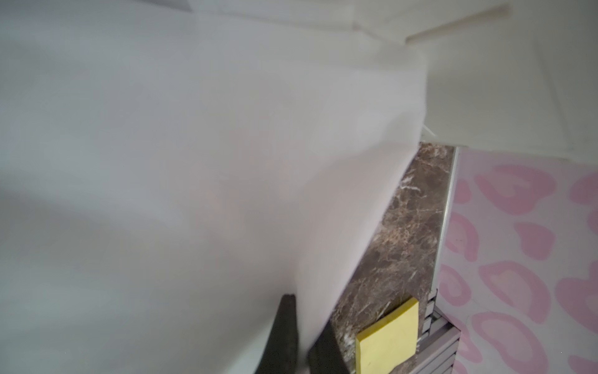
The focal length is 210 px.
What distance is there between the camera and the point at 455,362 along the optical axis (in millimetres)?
337

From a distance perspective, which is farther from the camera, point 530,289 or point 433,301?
point 433,301

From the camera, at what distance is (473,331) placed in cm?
30.0

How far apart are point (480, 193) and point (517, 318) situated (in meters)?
0.145

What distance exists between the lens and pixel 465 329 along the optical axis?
310mm

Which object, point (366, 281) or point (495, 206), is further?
point (495, 206)

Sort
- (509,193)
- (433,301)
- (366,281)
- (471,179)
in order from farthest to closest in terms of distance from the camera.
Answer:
(433,301), (471,179), (509,193), (366,281)

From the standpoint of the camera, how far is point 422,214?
0.186 m

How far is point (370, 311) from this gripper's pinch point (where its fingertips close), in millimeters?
133

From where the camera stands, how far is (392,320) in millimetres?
204

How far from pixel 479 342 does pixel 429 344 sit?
0.215ft

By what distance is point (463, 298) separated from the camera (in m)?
0.302

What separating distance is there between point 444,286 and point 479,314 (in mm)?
47

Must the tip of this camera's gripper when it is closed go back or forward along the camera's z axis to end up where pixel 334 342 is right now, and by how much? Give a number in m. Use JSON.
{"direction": "back", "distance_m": 0.027}

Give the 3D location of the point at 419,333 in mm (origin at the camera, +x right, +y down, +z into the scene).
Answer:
(148, 163, 250)

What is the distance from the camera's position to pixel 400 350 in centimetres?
22.4

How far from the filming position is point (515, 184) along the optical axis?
0.223m

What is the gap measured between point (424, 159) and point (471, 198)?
155 millimetres

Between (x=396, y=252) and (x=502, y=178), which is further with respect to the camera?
(x=502, y=178)

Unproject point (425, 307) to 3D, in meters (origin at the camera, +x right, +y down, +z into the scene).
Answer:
(0.148, 0.129, 0.240)

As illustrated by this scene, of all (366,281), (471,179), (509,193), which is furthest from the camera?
(471,179)

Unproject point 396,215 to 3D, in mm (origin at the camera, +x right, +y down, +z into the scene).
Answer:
(82, 21, 171)

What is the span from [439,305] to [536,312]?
0.123 metres

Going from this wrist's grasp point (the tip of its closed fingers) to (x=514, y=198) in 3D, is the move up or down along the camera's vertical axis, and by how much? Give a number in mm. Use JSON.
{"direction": "up", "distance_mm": 39}

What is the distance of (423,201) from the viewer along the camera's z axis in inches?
7.13

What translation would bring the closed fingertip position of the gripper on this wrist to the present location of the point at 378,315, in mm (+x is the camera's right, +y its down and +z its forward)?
(79, 65, 107)
